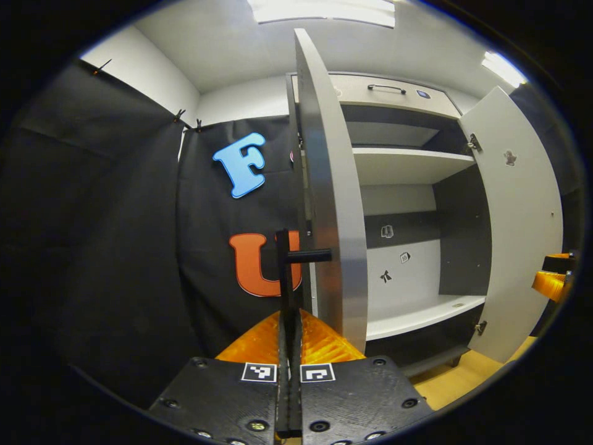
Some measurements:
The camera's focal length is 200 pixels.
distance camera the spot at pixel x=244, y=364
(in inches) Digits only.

2.6

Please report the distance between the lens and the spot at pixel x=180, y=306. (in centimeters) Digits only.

62.4

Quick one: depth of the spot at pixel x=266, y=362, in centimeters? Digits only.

7.4

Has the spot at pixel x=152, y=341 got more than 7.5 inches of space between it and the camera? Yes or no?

yes

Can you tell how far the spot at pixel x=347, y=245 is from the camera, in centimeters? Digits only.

11.6

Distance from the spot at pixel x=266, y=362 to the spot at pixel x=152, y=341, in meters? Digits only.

0.695

